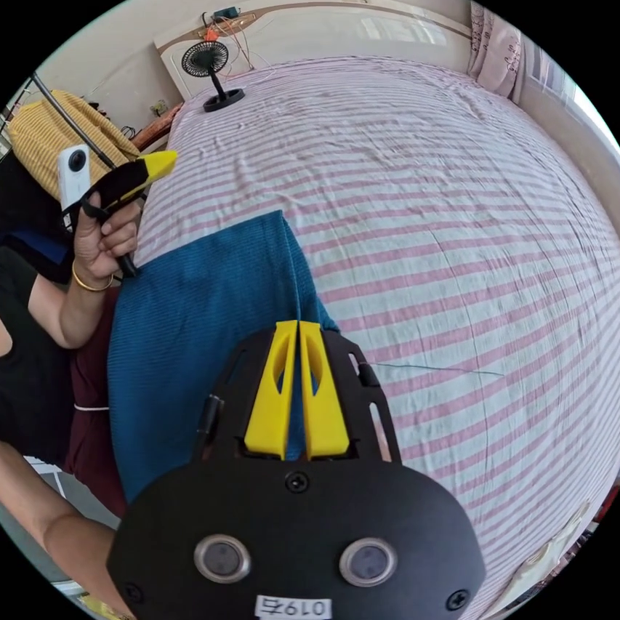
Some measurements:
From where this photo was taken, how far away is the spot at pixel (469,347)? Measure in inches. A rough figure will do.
8 inches
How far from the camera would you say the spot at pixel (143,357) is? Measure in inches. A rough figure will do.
9 inches
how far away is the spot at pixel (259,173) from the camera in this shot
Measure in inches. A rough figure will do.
14 inches
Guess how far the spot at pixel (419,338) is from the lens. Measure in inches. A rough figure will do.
8 inches
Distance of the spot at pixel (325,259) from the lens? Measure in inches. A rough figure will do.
10 inches
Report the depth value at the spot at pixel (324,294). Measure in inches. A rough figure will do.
10 inches
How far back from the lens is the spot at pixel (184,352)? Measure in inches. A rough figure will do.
9 inches
